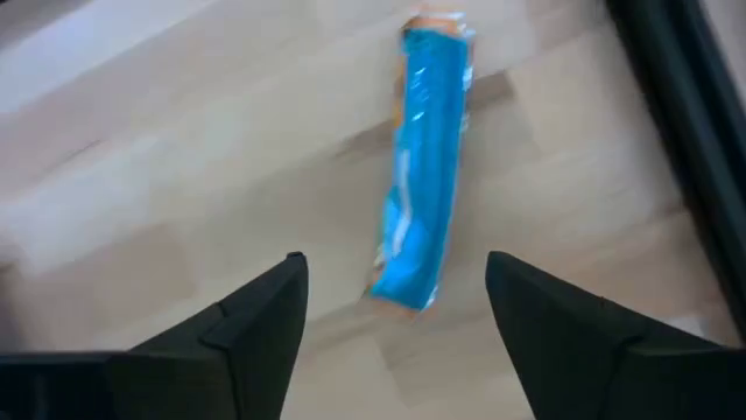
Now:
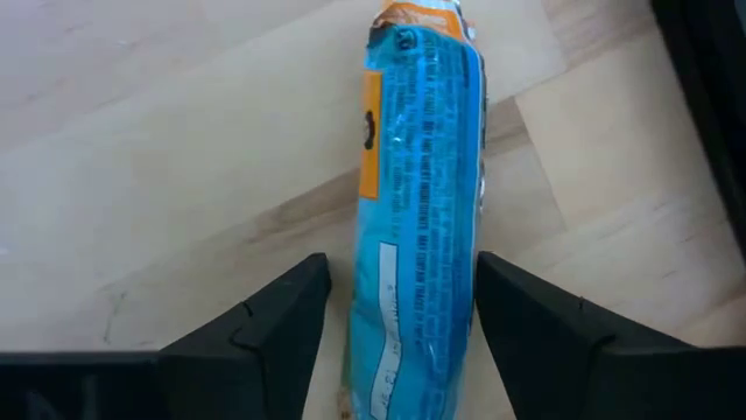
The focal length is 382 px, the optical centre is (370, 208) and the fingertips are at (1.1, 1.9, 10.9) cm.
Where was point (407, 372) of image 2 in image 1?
[414, 227]
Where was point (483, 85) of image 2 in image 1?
[469, 64]
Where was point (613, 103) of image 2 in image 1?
[578, 72]
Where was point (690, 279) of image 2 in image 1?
[635, 195]
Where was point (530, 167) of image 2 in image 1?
[518, 116]
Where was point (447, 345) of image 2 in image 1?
[437, 212]
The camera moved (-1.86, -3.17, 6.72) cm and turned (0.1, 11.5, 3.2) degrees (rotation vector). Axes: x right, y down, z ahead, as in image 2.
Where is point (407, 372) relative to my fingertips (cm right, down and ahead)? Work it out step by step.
Match in image 1: (414, 227)
Lens distortion: small
With the camera's turn undone = (414, 227) rotated by (-0.1, -11.5, -3.2) degrees = (338, 227)
Disparity in y = 227 - 372 = -145 px
Pixels from centre = 227 - 208 = 19 px
Depth = (focal length * move down - pixels from centre * move ahead) / disparity = (382 * (-3.17) - 19 * 6.72) / (-145) = (-1210.94 - 127.68) / (-145) = -1338.62 / (-145) = 9.2 cm
Right of the camera = (x - centre x) * depth / focal length = (407 - 370) * 9.2 / 382 = 0.9 cm
Down from the camera = (y - centre y) * depth / focal length = (372 - 208) * 9.2 / 382 = 3.9 cm
From the fingertips = (right, down, depth) - fingertips = (0.9, 3.9, 9.2) - (1.1, 1.9, 10.9) = (-0.2, 2.0, -1.7) cm
Would closing now pinch that exact spot? maybe
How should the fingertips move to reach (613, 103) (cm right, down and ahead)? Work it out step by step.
Match in image 1: (578, 72)
Lens distortion: small
With the camera's turn undone = (578, 72) rotated by (-0.1, -11.5, -3.2) degrees = (480, 75)
Disparity in x = 480 - 613 = -133 px
Pixels from centre = 480 - 370 = 110 px
Depth = (focal length * move right - pixels from centre * move ahead) / disparity = (382 * (-1.86) - 110 * 6.72) / (-133) = (-710.52 - 739.2) / (-133) = -1449.72 / (-133) = 10.9 cm
Right of the camera ~ 7.1 cm
Down from the camera ~ -3.0 cm
From the fingertips = (right, down, depth) - fingertips = (7.1, -3.0, 10.9) - (1.1, 1.9, 10.9) = (6.0, -4.9, 0.0) cm
Would closing now pinch that exact spot? no
